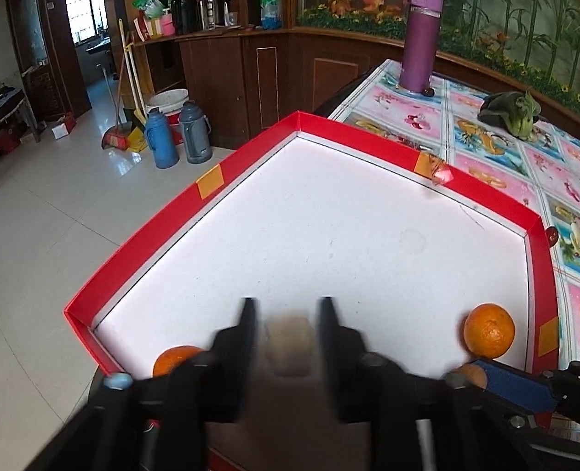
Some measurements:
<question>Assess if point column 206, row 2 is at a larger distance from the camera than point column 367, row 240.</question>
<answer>yep</answer>
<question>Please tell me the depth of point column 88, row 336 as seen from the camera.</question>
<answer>11.5 cm</answer>
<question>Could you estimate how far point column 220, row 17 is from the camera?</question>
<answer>120.3 cm</answer>
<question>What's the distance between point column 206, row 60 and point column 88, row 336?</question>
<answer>149.6 cm</answer>
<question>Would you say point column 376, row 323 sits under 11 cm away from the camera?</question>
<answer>nope</answer>
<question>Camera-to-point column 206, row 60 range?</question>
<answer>121.5 cm</answer>
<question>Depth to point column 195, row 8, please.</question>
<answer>107.8 cm</answer>
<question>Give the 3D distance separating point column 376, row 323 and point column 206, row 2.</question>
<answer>174.7 cm</answer>
